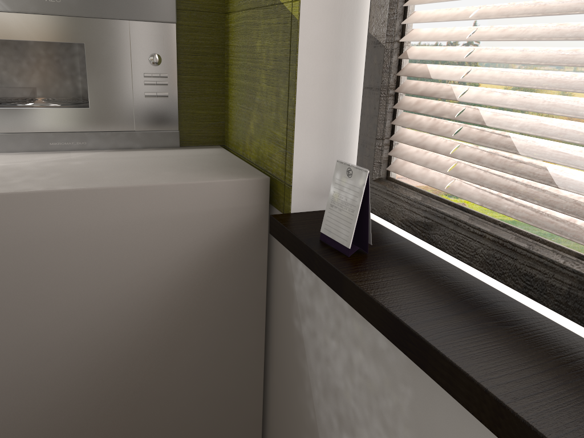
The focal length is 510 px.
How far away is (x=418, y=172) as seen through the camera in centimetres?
109

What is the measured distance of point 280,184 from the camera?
1279 mm

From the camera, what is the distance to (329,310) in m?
1.09

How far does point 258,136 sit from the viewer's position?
55.0 inches

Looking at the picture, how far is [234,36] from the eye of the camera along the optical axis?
4.96ft

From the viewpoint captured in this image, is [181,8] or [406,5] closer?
[406,5]

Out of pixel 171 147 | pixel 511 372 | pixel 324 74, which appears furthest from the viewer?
pixel 171 147

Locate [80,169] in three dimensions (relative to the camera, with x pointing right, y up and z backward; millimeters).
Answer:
(-539, 127, -1288)

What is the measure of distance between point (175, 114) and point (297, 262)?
683 mm

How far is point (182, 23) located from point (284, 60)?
1.69ft

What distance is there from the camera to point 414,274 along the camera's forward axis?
92 cm

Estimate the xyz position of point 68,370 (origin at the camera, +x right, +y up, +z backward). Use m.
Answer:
(-0.55, -0.37, -1.23)

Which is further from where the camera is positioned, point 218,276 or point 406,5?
point 218,276

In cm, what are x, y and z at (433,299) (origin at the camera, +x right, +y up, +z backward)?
(23, -13, -83)

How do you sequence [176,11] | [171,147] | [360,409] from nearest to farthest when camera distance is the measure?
[360,409], [176,11], [171,147]

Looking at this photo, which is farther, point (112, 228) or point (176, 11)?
point (176, 11)

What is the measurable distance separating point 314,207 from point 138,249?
439mm

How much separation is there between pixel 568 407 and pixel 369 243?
1.61 feet

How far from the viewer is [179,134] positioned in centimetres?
163

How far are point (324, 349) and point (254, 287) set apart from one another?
1.04ft

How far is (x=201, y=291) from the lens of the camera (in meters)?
1.31

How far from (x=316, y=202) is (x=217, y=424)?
0.72m

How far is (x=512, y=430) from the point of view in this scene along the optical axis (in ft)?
1.87
